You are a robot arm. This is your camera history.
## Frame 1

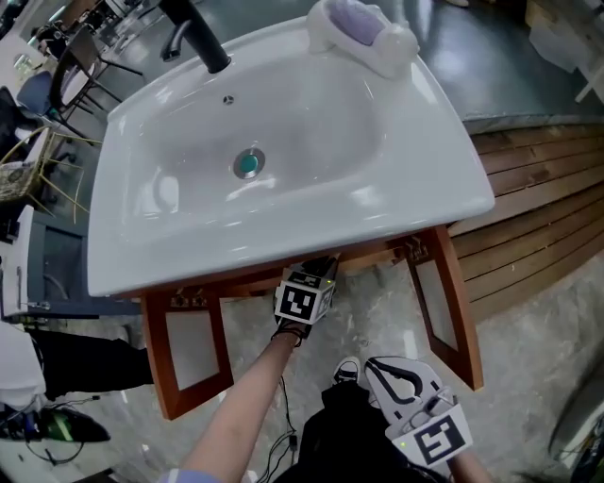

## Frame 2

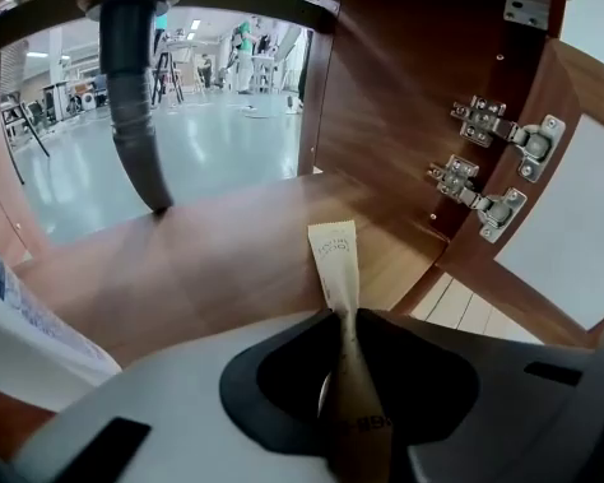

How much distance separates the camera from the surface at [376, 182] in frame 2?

About 274 mm.

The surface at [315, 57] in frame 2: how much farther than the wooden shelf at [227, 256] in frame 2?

About 93 mm.

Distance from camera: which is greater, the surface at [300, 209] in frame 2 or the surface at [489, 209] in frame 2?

The surface at [300, 209] in frame 2.

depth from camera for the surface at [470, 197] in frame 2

About 143 mm.

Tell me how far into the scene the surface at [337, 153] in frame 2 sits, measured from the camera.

About 322 mm.

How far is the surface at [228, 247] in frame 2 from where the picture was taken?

About 188 mm.

